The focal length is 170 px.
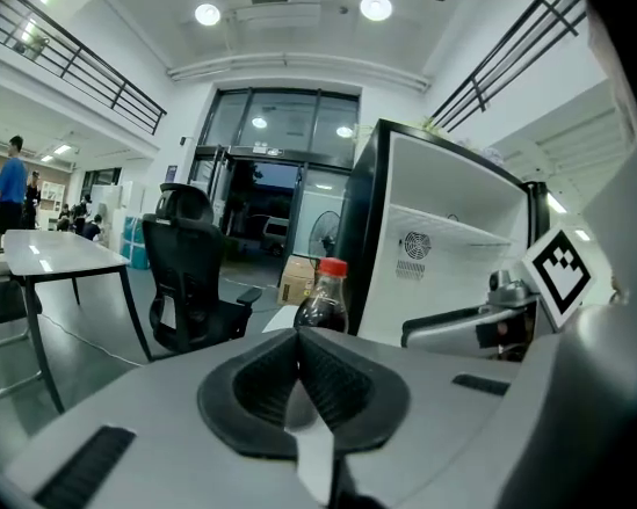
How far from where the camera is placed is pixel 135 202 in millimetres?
2585

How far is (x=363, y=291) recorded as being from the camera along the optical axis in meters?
0.262

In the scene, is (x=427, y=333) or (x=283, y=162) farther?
(x=283, y=162)

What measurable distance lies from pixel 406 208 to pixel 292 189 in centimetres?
342.3

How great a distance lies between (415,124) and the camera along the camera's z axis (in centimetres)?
27.6

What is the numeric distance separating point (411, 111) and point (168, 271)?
4.704m

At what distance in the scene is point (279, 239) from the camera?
11.549 feet

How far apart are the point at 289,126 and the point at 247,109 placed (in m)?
1.194

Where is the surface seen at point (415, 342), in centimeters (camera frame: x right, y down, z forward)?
(8.3, 7.4, 13.2)

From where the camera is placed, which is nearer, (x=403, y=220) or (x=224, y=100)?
(x=403, y=220)

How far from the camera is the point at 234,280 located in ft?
10.185

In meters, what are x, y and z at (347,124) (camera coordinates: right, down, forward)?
(0.690, -2.777, 3.234)

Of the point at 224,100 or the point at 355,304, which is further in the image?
the point at 224,100

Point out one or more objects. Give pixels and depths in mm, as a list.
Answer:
- bottle (324, 297): 182 mm

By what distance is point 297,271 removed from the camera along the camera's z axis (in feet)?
8.949

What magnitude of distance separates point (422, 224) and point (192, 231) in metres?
0.764

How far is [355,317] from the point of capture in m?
0.264

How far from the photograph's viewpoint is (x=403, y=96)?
2869mm
